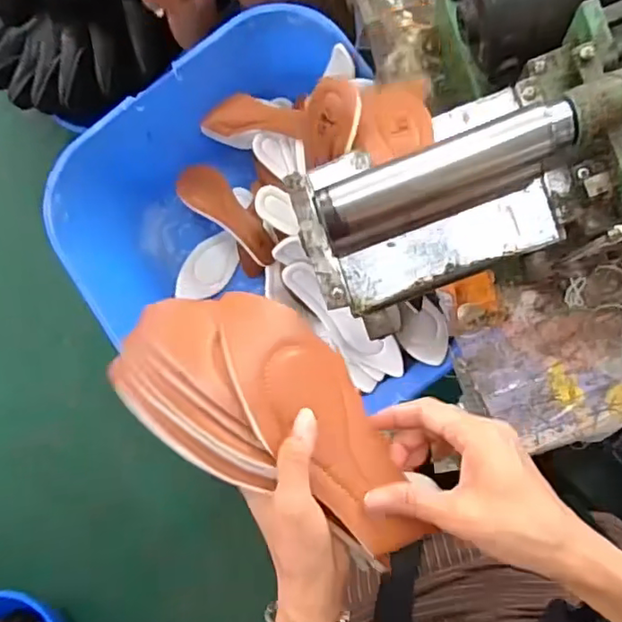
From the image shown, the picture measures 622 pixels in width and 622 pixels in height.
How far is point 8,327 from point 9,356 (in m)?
0.088

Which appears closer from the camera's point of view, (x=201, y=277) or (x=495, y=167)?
(x=495, y=167)

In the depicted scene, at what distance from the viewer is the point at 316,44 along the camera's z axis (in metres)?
0.880

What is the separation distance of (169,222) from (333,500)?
0.759 m

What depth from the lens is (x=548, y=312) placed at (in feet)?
2.076

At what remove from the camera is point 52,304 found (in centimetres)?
184.3

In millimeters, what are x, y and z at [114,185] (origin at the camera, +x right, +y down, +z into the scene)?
(-301, -182, 933)

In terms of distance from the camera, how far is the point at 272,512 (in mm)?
322

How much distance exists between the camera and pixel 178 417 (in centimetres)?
33.6

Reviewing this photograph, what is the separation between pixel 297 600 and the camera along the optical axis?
31.5 cm

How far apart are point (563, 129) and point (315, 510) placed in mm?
299

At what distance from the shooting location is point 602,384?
0.612 m

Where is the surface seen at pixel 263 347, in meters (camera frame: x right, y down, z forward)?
(-0.028, 0.026, 0.350)

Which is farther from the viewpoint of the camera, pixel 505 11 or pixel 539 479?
pixel 505 11

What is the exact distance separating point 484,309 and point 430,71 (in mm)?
271

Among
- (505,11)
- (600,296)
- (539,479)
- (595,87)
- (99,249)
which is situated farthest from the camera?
(99,249)

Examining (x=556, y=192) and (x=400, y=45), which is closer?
(x=556, y=192)

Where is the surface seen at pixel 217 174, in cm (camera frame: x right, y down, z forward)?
(-14.7, -20.7, 96.7)

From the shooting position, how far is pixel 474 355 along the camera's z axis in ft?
2.084

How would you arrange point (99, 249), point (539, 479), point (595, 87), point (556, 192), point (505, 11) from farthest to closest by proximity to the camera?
1. point (99, 249)
2. point (505, 11)
3. point (556, 192)
4. point (595, 87)
5. point (539, 479)

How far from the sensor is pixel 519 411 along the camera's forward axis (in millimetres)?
628

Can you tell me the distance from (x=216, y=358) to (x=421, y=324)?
1.865 ft

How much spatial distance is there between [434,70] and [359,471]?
50.3cm
